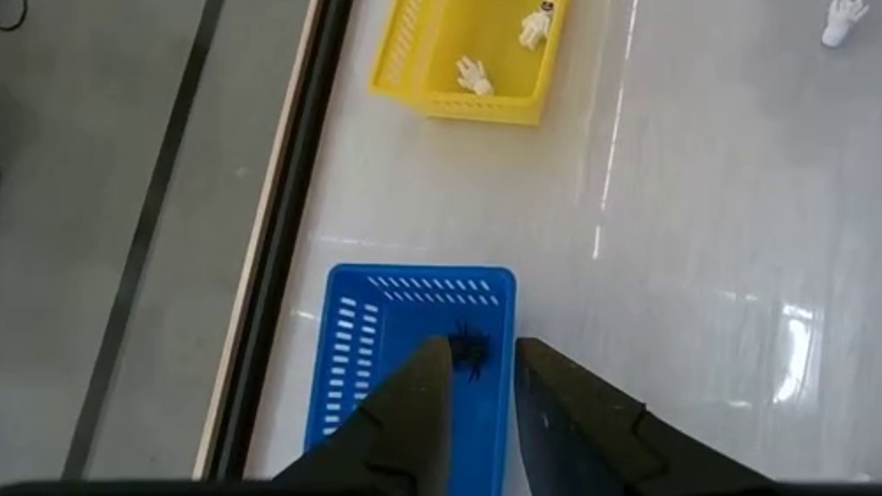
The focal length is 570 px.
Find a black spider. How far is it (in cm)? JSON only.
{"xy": [468, 338], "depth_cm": 35.4}
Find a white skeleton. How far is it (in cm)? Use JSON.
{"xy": [845, 9], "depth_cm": 31.9}
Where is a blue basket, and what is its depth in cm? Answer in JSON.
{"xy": [394, 303], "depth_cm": 37.6}
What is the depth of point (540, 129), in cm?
37.7
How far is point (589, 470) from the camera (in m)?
0.07
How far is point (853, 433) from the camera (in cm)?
28.1
